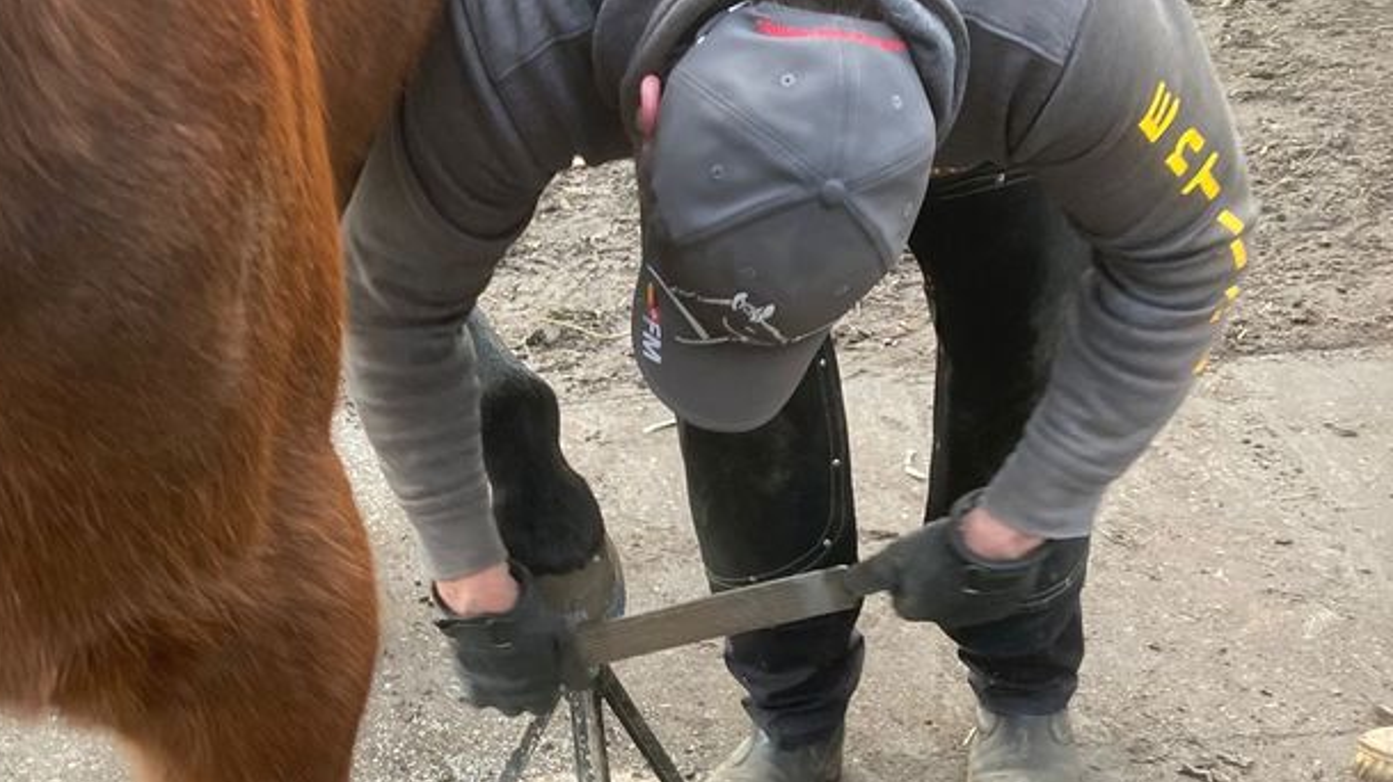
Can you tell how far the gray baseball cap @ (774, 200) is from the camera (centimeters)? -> 159.5 cm
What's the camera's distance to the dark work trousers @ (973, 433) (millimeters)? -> 2289 mm
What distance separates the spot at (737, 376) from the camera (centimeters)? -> 174.7 cm
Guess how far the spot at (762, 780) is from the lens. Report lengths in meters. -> 2.374 m
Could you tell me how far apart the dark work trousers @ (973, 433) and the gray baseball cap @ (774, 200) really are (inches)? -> 29.0 in
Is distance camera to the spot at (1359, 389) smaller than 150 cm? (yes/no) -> no
